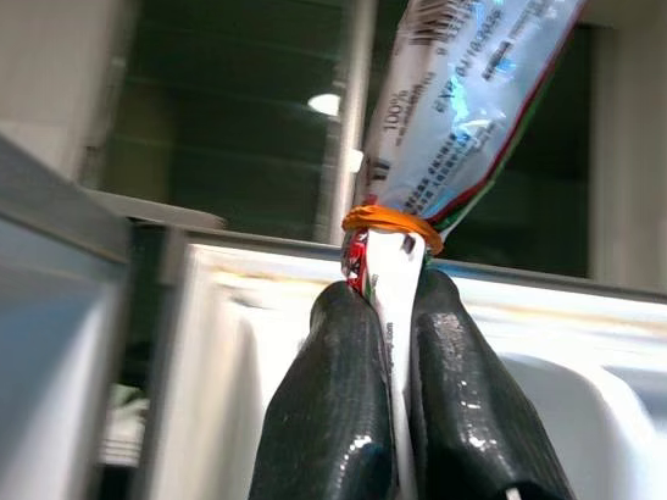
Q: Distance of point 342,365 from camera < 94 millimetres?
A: Yes
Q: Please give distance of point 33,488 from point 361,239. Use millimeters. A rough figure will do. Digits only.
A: 233
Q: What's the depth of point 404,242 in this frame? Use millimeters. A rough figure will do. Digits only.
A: 85
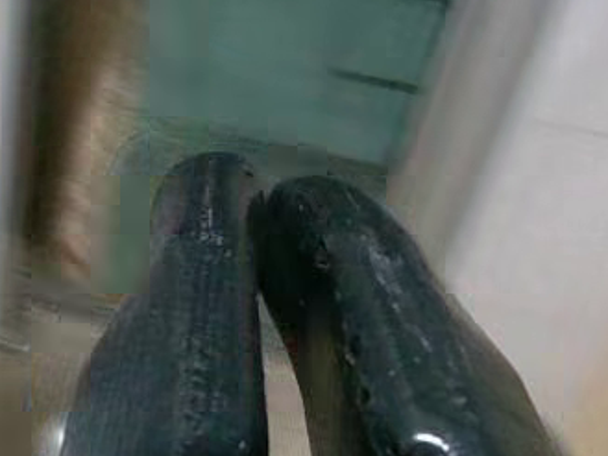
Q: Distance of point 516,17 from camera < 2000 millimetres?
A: Yes
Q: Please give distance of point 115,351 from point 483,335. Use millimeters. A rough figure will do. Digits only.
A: 31
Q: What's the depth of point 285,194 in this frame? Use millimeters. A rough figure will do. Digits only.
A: 77
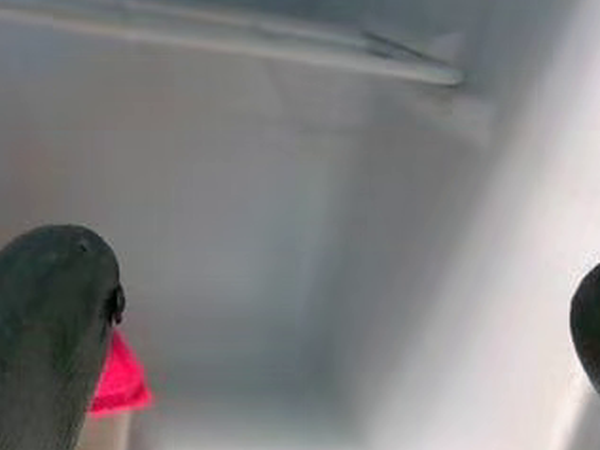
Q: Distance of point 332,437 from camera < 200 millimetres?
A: No
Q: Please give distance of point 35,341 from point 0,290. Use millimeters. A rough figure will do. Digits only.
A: 7
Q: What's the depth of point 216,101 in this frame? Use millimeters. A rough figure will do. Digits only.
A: 347
